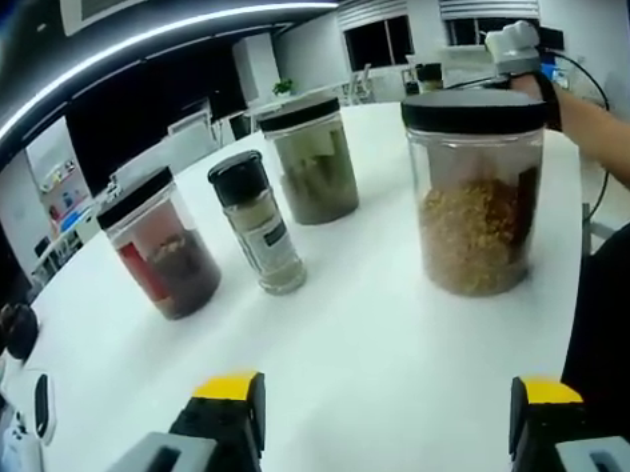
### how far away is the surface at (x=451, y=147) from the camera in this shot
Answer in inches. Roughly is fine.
5 inches

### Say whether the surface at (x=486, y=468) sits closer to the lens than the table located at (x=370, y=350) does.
yes

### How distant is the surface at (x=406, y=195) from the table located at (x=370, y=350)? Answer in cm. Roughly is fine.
20 centimeters

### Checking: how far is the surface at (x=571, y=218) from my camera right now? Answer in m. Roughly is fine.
0.18 meters

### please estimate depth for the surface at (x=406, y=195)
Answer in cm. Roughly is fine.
30 centimeters

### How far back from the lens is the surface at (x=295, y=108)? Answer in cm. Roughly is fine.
26 centimeters

